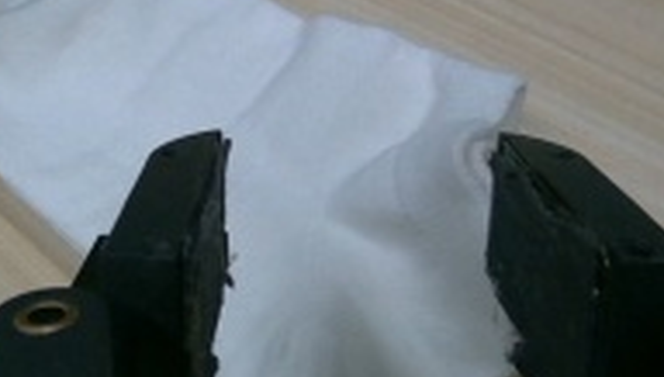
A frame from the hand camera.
Q: Estimate the distance between the camera and pixel 662,250. [centimetres]
A: 6.6 cm
Q: Say the depth of pixel 541,333. [centimetres]
A: 7.9 cm
Q: Distance of pixel 430,344 from the lens? [centimetres]
A: 14.5 cm
Q: Work out how far pixel 662,202 is from the camera's viewpoint. [centimetres]
A: 15.9 cm
Q: How far back from the lens is pixel 568,240? [centimetres]
A: 7.2 cm
Q: What's the z-distance of pixel 63,32 from the camera? [centimetres]
A: 19.6 cm
